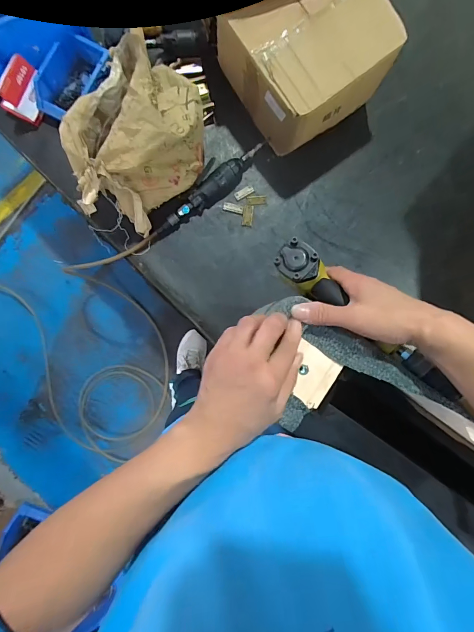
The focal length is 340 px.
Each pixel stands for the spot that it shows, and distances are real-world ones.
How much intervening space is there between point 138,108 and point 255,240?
38.7 centimetres

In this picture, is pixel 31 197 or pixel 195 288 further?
pixel 31 197

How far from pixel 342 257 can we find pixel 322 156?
277 mm

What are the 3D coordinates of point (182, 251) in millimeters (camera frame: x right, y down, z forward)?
(-136, -162, 844)

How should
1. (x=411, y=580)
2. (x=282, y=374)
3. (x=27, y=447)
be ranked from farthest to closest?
(x=27, y=447) > (x=282, y=374) > (x=411, y=580)

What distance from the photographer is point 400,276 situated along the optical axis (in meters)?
0.882

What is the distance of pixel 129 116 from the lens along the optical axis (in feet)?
1.956

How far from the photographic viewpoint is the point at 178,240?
844 mm

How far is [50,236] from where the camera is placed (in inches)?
49.99

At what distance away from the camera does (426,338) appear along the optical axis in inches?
12.36

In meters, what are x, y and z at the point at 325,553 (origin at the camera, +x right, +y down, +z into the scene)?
(0.058, 0.156, 0.221)

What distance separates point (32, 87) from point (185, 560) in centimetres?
98.5

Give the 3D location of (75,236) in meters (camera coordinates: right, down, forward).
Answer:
(-0.631, -0.310, 1.322)

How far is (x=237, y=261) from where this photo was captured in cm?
86.0

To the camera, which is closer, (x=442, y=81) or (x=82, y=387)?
(x=442, y=81)

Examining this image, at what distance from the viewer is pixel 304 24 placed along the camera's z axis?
2.154 feet

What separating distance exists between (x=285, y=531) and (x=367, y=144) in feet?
3.021

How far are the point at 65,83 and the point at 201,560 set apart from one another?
100.4cm

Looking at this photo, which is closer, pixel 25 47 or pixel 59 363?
pixel 25 47

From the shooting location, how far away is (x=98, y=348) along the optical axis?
1284mm

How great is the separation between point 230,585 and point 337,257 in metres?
0.785

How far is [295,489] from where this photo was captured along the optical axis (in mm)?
276

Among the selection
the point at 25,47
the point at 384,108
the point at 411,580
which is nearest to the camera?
the point at 411,580
